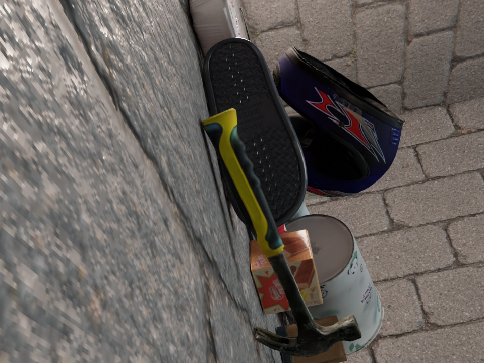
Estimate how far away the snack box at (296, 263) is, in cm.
72.5
